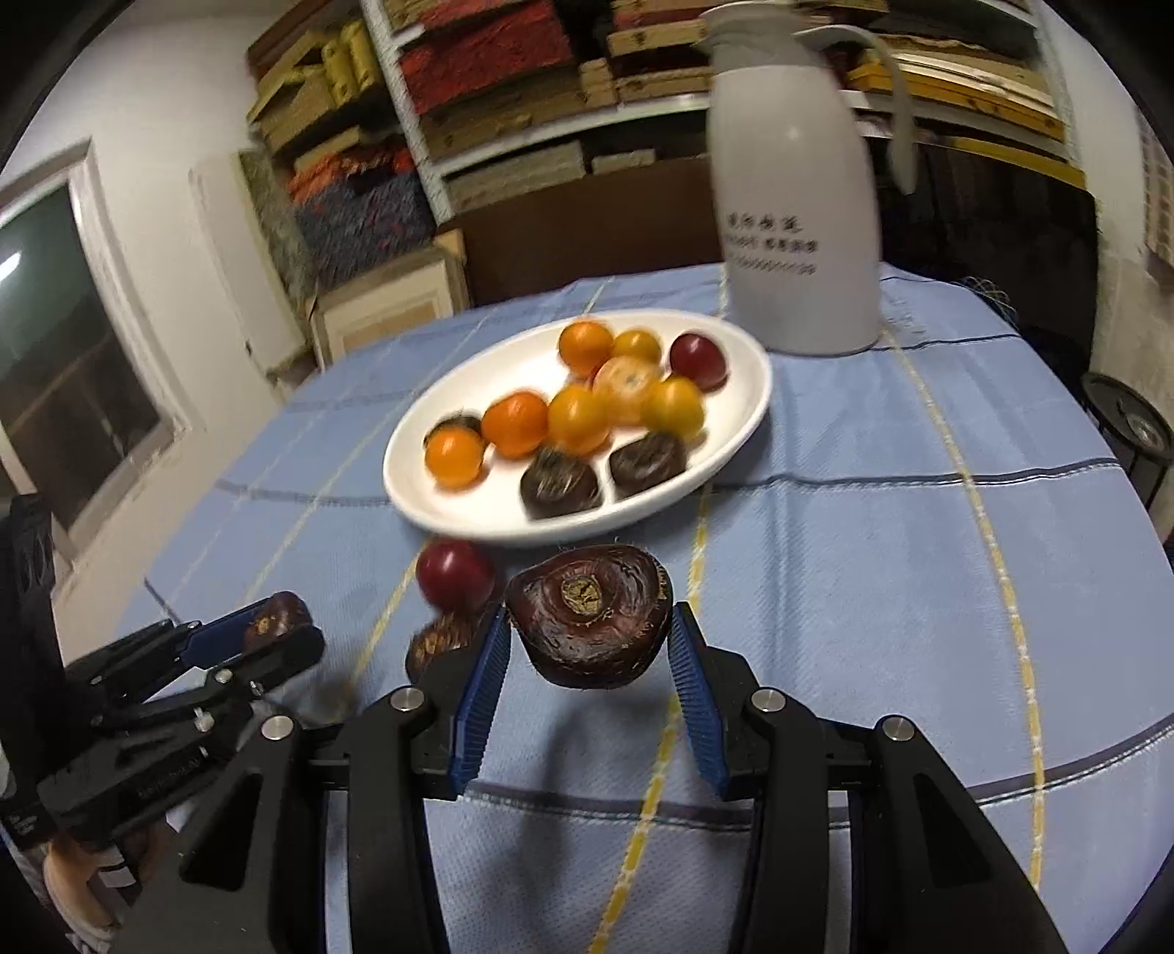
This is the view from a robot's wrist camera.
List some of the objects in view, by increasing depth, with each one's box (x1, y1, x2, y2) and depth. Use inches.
1. orange fruit: [641, 376, 705, 443]; 9.3 in
2. orange fruit: [549, 384, 610, 456]; 10.1 in
3. white oval plate: [383, 310, 772, 546]; 10.1 in
4. orange fruit: [592, 356, 662, 426]; 10.4 in
5. orange fruit: [425, 426, 484, 489]; 10.4 in
6. orange fruit: [481, 390, 547, 459]; 10.4 in
7. orange fruit: [612, 328, 662, 365]; 12.0 in
8. orange fruit: [558, 320, 613, 379]; 12.6 in

